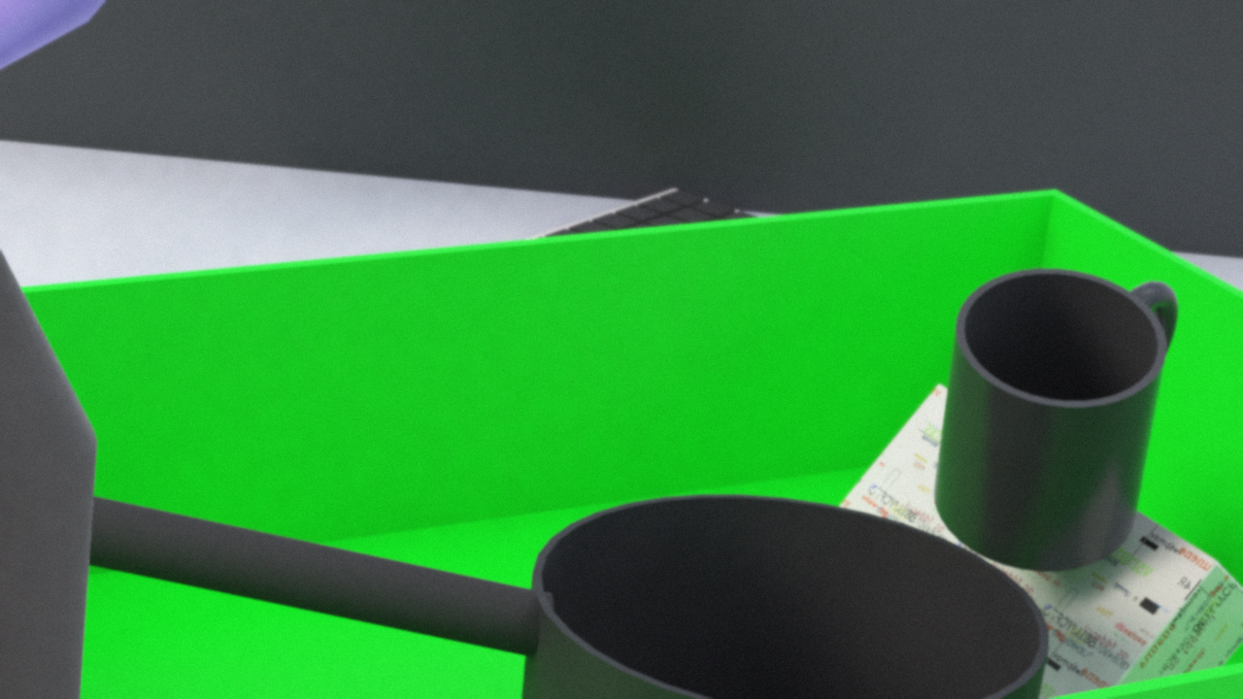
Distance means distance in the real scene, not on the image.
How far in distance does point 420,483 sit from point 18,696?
0.545 metres

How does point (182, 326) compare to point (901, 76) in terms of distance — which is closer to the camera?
point (182, 326)

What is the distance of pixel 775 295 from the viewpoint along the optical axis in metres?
1.491

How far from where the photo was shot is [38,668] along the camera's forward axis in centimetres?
89.5

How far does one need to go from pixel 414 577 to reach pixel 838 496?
392 millimetres

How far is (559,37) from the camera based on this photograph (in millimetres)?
1821

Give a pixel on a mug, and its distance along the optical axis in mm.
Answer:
(1043, 451), 1245 mm

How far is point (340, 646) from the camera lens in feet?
4.380

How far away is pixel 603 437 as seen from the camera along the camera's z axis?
1471 mm

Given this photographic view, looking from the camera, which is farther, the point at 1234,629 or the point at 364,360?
the point at 364,360

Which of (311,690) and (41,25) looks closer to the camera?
(311,690)

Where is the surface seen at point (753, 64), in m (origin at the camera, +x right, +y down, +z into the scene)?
(0.066, -0.143, 1.830)

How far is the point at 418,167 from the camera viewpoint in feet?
6.047

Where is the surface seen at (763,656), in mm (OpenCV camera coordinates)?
(50, 108, 1285)

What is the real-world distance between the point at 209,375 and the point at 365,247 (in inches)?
15.31

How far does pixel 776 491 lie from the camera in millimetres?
1516

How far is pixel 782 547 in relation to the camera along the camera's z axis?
1.271 meters

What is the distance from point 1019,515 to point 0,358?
491mm
